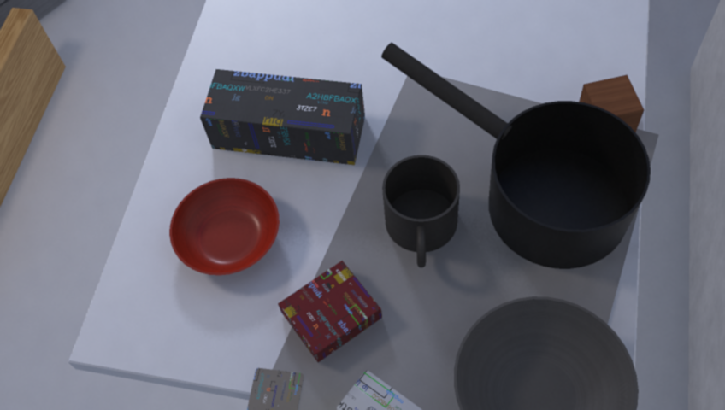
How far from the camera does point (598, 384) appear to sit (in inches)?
34.10

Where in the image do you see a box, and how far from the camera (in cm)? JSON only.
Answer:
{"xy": [330, 311], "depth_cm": 91.4}

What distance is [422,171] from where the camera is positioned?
97.3cm

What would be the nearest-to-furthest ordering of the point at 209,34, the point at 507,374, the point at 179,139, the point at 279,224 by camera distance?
the point at 507,374, the point at 279,224, the point at 179,139, the point at 209,34

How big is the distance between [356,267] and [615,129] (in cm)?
33.6

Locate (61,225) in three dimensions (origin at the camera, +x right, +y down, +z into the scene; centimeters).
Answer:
(-76.5, 5.1, 211.3)

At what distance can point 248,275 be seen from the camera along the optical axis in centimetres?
97.5

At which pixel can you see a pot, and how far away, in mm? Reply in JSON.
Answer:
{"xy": [552, 172], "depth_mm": 1009}

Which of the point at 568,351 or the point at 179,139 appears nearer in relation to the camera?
the point at 568,351

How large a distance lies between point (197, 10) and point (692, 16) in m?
1.413

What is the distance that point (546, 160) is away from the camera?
1.019 metres

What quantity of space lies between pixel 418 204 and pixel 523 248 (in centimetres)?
13.9

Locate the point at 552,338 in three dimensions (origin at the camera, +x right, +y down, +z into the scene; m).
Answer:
(0.204, 0.144, 0.894)

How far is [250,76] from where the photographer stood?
1.033 m

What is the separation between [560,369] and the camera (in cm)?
88.8

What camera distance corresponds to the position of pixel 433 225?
3.007 feet

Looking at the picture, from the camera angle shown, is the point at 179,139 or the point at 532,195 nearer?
the point at 532,195

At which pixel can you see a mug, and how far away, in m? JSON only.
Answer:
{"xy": [421, 199], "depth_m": 1.003}

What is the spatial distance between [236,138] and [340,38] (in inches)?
8.82

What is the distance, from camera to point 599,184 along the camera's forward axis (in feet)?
3.270
